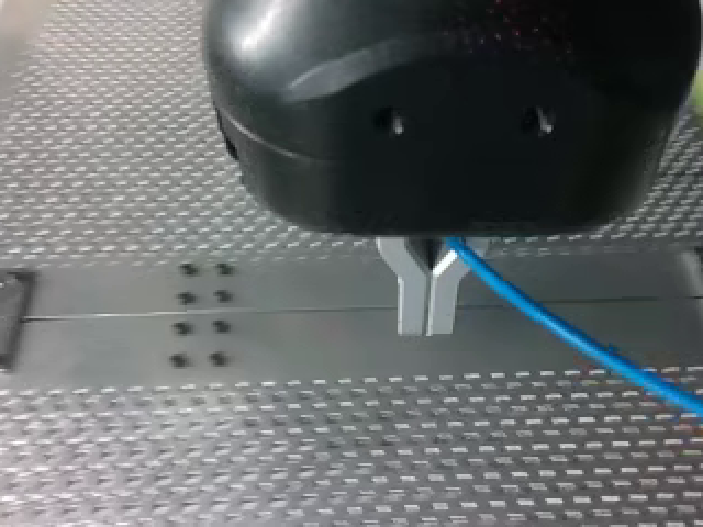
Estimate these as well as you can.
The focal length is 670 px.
1. Say how far the spot at pixel x=12, y=126 is from the spot at pixel x=286, y=337. (in inches)
roughly 15.2 inches
2. How far do you reckon the spot at pixel x=453, y=464 is from the spot at pixel x=141, y=258 (inches)?
roughly 12.6 inches
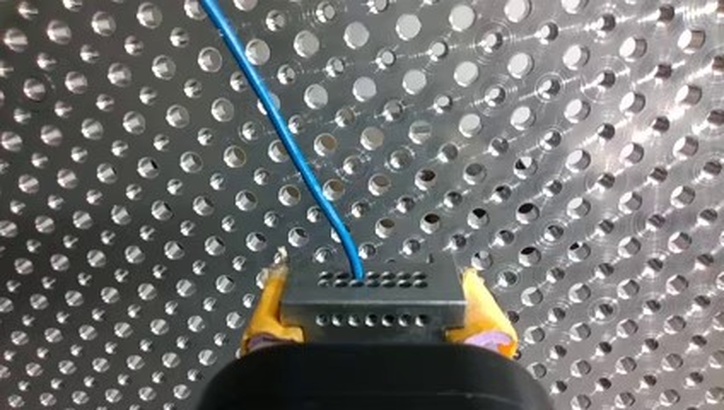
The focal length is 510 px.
3. Say how far the connector at x=373, y=296 is from the spot at pixel x=192, y=19. (in inches)
roughly 5.7 inches
4. How far do you reckon the spot at pixel x=69, y=327 is from the spot at pixel x=60, y=105 (inches)?
roughly 4.5 inches
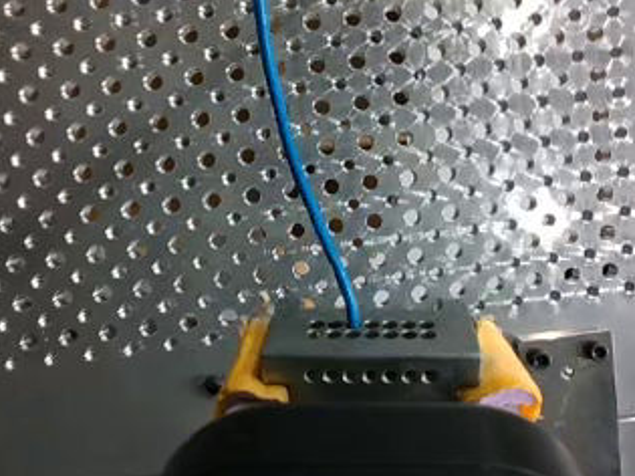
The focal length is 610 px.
5. Say how far the spot at pixel x=121, y=154 is from the spot at pixel x=357, y=245. (in inches)
roughly 4.9 inches
6. How far do you reckon the spot at pixel x=581, y=249 is from the spot at pixel x=523, y=182 (inches)?
roughly 1.9 inches
